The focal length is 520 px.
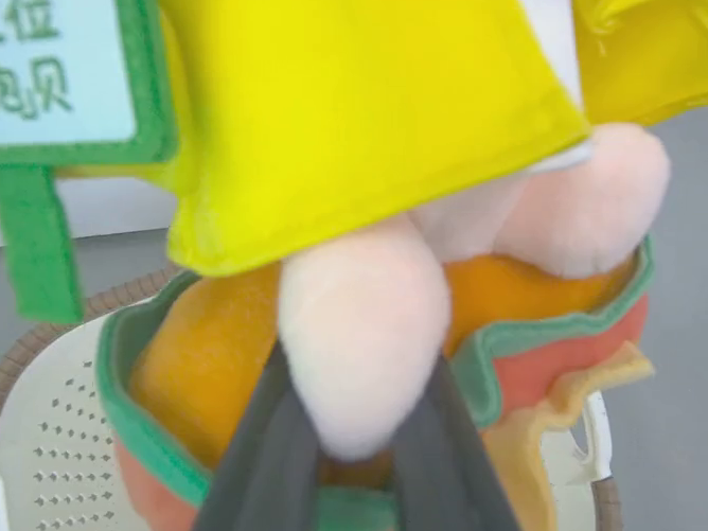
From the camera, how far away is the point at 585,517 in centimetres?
27.0

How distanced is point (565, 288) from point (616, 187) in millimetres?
24

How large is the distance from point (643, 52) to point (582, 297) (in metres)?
0.052

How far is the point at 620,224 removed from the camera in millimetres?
100

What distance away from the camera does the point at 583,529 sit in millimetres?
268

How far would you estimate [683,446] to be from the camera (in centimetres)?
43.1

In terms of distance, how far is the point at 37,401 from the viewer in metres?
0.292

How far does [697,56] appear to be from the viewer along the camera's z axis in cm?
9.5

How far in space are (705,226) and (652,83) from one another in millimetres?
518

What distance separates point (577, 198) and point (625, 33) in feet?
0.116

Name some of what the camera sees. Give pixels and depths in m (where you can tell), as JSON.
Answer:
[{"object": "plush toy", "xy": [351, 140]}, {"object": "basket", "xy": [45, 466], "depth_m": 0.299}]

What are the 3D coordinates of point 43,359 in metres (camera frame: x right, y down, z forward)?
(-0.165, 0.050, 0.281)

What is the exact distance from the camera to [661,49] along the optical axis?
0.098 meters

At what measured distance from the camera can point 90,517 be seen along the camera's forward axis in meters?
0.333

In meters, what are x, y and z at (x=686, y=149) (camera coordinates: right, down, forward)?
(0.370, -0.129, 0.561)
